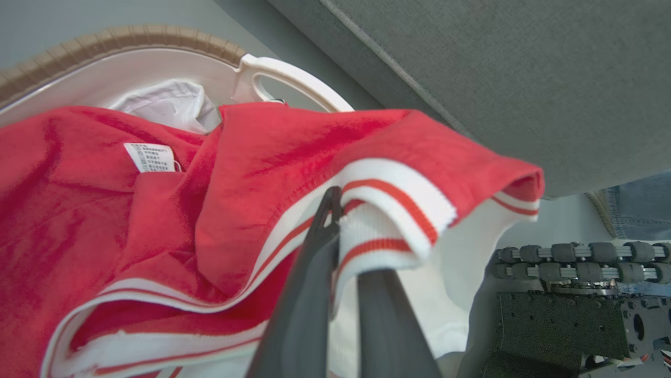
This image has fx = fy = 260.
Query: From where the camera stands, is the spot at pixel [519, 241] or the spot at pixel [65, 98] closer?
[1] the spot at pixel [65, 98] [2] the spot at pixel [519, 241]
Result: [1]
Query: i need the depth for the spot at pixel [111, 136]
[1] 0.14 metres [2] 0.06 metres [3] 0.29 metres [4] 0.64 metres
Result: [1]
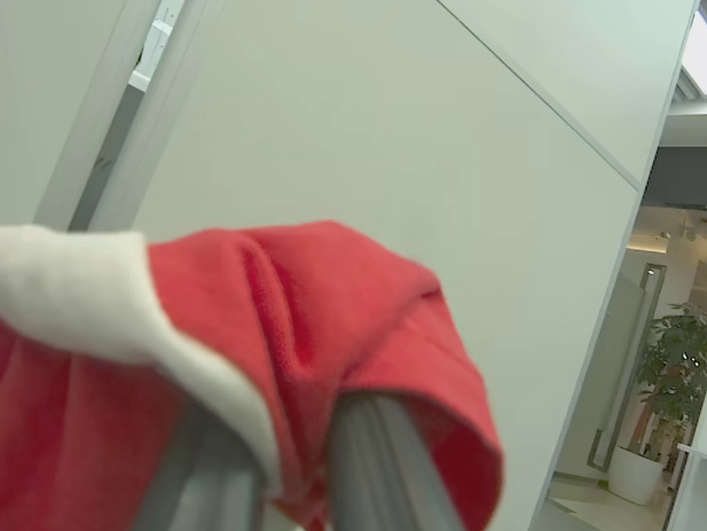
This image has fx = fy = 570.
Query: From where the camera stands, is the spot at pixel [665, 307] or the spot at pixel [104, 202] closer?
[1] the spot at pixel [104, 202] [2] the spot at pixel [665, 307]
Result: [1]
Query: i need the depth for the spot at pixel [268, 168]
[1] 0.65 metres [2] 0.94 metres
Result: [1]
